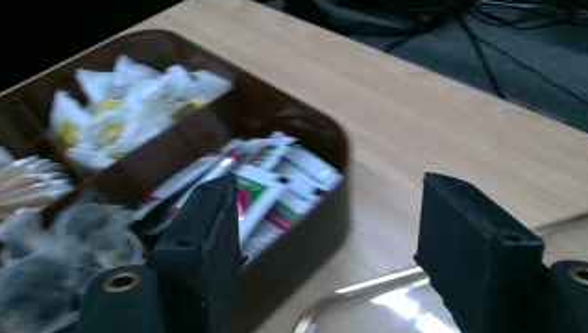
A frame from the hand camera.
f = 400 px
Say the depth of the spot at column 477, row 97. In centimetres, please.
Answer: I'd estimate 33.6 centimetres.
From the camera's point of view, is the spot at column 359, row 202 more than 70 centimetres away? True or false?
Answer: false
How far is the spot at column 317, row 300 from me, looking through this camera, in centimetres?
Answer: I'd estimate 23.3 centimetres.
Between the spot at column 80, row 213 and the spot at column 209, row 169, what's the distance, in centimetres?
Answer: The distance is about 7.5 centimetres.
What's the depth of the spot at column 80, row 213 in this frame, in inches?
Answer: Depth: 8.8 inches.
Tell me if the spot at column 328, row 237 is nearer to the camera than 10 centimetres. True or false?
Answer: false
